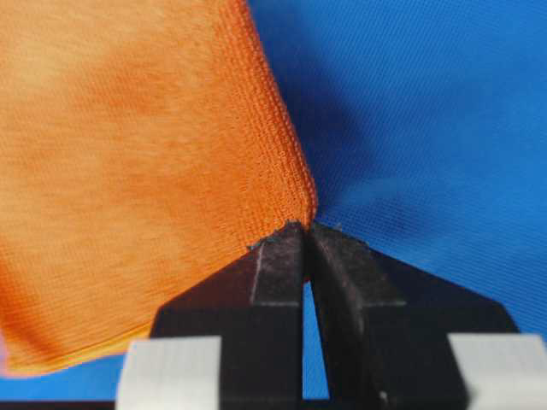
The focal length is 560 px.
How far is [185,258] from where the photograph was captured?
180 millimetres

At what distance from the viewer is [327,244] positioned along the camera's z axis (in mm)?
125

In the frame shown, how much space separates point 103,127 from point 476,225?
132 mm

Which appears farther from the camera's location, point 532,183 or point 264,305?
point 532,183

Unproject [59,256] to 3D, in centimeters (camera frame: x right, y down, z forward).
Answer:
(-7.0, 1.4, 18.3)

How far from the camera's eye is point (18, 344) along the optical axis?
0.18 metres

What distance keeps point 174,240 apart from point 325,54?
83mm

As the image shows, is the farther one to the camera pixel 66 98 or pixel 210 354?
pixel 66 98

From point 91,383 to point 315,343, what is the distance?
84 mm

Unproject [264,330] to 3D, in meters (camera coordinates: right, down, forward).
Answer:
(-0.001, 0.017, 0.079)

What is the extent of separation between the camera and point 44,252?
18.4cm

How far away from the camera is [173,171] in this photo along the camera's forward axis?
184 mm

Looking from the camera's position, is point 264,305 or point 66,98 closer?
point 264,305

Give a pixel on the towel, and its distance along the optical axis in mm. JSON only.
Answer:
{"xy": [129, 171], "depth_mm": 185}

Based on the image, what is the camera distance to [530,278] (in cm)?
19.2

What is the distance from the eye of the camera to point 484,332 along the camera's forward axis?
79mm

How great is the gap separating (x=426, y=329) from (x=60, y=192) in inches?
5.62

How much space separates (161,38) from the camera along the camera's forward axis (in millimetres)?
185
